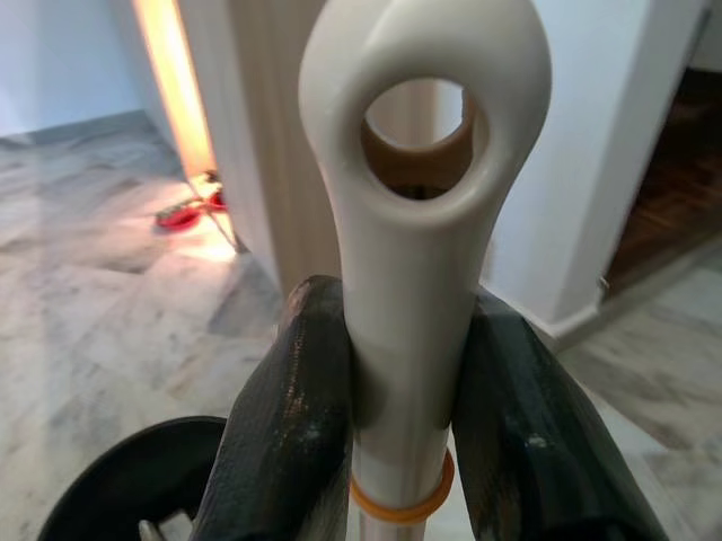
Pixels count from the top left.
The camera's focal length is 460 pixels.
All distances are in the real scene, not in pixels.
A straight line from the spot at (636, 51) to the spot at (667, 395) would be 68.7 cm long.
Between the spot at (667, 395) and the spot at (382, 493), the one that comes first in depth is the spot at (382, 493).
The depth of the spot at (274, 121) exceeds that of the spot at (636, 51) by 19.5 cm.
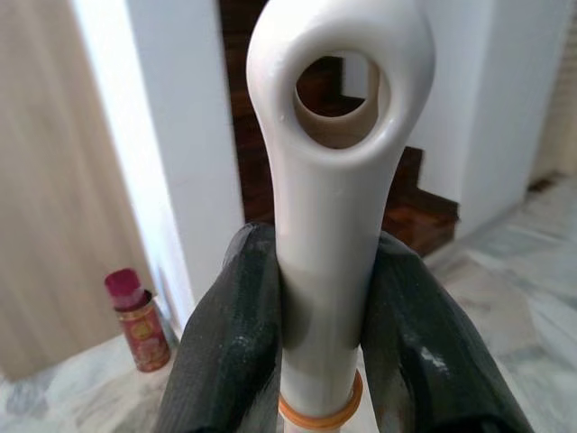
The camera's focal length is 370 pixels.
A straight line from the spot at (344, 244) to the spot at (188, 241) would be 74.7 cm long.
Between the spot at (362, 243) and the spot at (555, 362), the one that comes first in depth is the spot at (362, 243).
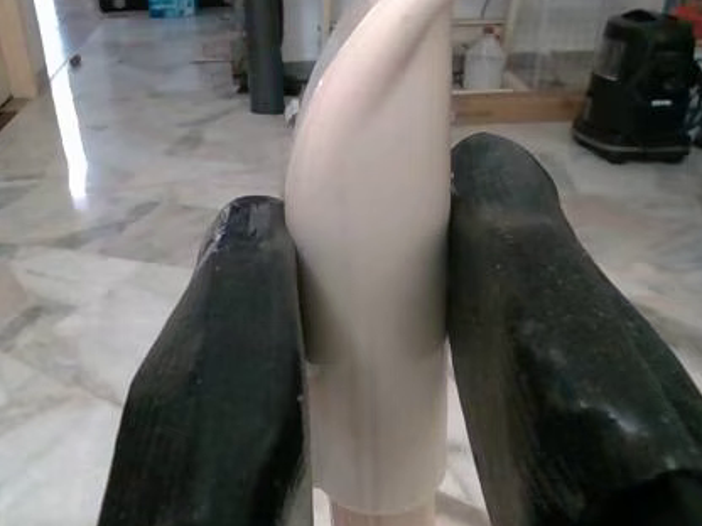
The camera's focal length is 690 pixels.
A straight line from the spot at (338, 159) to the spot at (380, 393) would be 3.5 cm long.
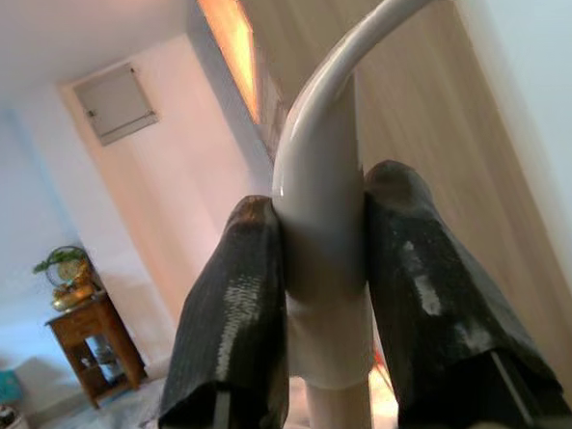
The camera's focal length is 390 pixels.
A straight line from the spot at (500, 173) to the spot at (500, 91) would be 18.7 cm long.
